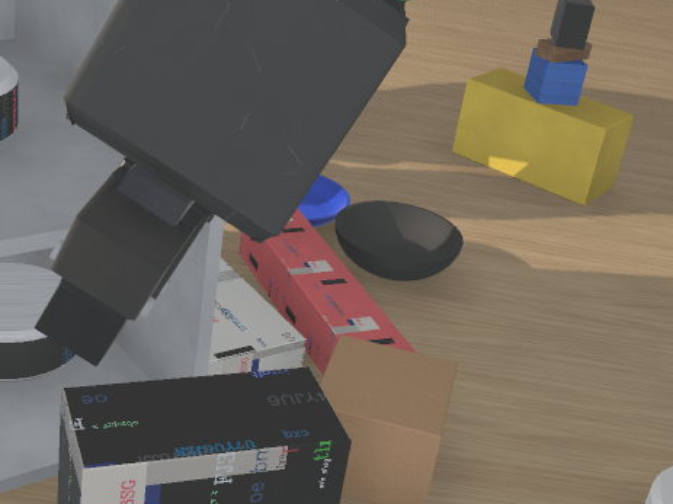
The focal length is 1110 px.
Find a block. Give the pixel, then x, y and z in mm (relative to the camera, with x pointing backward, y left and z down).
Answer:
(541, 137), at (-1003, -184, -103)

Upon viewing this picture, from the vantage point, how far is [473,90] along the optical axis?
3.382 feet

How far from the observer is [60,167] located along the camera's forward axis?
0.573 meters

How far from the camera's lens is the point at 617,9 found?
5.420ft

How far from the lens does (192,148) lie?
0.729ft

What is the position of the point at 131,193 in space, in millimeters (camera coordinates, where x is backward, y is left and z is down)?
(-225, 42, -12)

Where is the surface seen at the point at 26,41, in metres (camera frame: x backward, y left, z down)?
(-0.716, 0.199, -0.135)

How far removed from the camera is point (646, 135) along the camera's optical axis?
1188 mm

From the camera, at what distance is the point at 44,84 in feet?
2.194

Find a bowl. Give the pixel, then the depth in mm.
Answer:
(397, 240), 872 mm

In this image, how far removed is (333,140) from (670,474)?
454mm

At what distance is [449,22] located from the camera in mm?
1460

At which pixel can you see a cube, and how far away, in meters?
(555,80), 0.991 meters

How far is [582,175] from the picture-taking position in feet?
3.250
